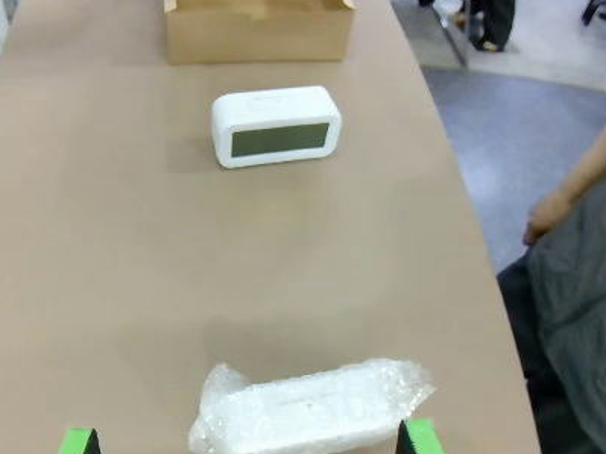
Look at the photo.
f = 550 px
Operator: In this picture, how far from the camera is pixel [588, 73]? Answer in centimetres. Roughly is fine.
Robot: It's 253cm away.
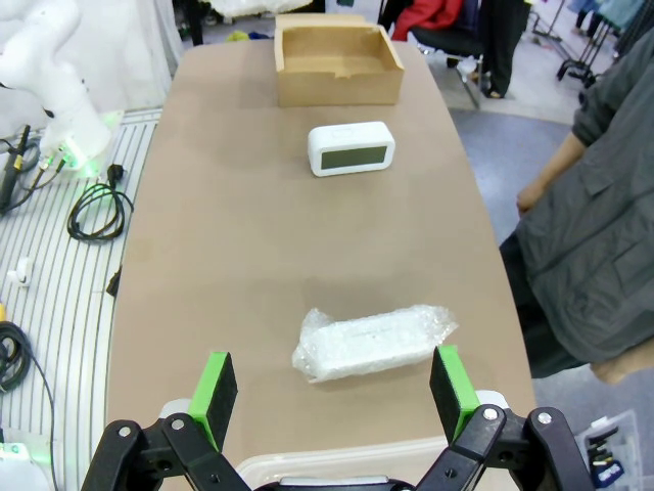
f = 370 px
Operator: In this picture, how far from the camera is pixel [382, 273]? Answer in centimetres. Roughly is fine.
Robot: It's 54cm away.
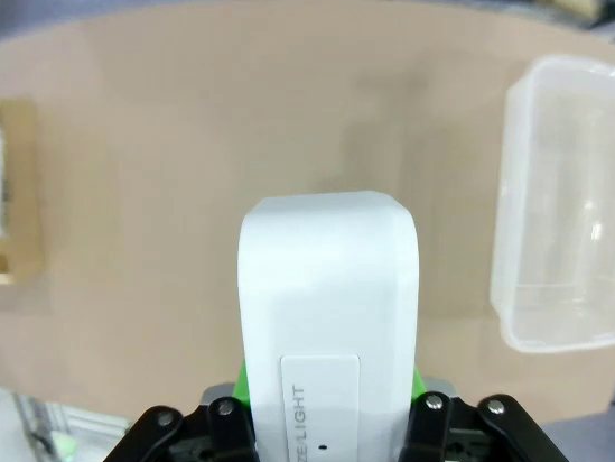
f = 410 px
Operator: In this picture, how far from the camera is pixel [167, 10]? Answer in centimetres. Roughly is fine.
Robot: It's 45cm away.
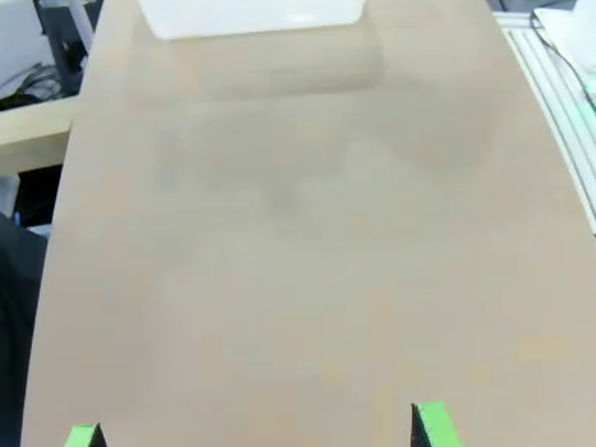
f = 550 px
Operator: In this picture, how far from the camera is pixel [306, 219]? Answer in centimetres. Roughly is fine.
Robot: It's 57cm away.
